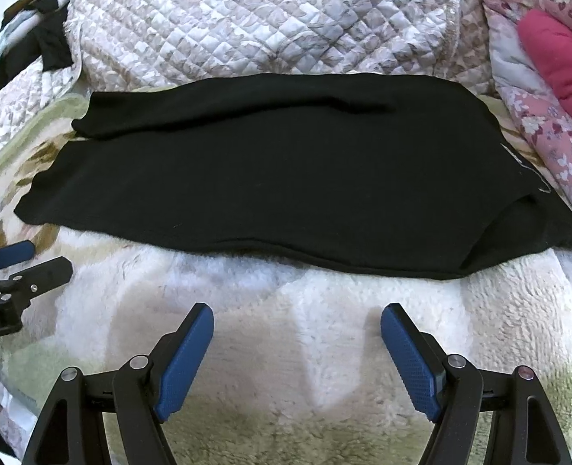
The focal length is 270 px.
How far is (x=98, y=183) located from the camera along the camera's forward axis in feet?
0.709

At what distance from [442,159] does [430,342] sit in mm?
155

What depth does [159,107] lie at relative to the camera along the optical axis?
1.023ft

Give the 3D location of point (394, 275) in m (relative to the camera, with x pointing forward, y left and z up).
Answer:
(0.129, -0.056, -0.022)

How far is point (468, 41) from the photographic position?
0.281 meters

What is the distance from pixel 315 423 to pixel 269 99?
11.10 inches

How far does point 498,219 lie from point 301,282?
0.129 metres

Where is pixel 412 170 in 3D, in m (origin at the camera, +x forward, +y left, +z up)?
(0.172, -0.090, 0.045)

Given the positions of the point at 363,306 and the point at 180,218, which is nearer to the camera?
the point at 363,306

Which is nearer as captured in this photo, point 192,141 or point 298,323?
point 298,323

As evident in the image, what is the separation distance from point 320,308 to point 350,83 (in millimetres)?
262

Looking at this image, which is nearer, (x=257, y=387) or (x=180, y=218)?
(x=257, y=387)

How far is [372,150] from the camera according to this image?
195 mm

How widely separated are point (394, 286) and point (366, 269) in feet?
0.060

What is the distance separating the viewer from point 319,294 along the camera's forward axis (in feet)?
0.425

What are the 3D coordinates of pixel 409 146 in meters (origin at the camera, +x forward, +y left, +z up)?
(0.194, -0.101, 0.071)

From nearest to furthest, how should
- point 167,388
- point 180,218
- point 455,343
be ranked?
point 167,388, point 455,343, point 180,218

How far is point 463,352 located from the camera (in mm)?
103

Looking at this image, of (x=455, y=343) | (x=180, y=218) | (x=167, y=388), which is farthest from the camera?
(x=180, y=218)

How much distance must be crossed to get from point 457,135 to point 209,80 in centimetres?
34.2

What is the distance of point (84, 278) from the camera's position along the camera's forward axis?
143 mm

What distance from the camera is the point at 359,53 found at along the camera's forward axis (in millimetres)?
355

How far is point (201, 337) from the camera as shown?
0.321ft
